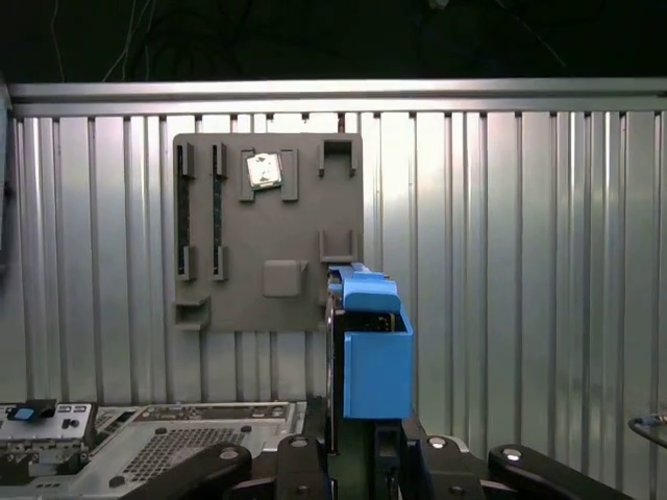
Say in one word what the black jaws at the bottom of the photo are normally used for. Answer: Gripping
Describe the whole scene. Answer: A grey plate with raised slots and holders lies on a ribbed, silver metal surface, with a small pale square piece resting on it at an angle. A bright blue part is at the black gripper in the lower middle, and a metal computer-like chassis is at the lower left. The area beyond the metal surface is dark, with a few thin cables visible.
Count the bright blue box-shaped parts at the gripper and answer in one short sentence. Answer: There is one bright blue box-shaped part at the gripper.
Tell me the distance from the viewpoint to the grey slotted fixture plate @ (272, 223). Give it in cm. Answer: 44.9 cm
